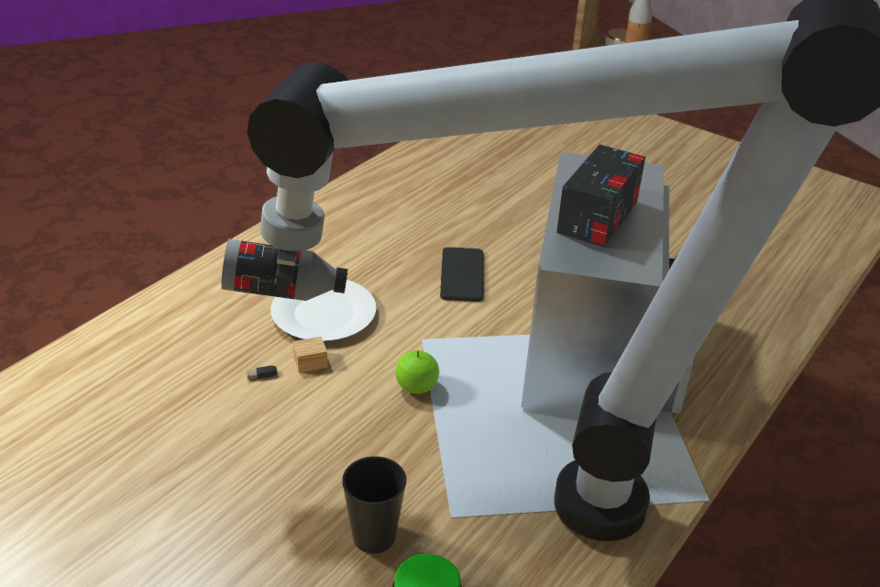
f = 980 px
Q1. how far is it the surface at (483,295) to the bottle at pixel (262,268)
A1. I'd say 0.53m.

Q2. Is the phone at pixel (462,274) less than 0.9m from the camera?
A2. no

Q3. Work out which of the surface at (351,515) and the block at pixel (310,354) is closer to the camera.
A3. It looks like the surface at (351,515) is nearer.

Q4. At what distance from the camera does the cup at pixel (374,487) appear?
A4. Maybe 1.18m.

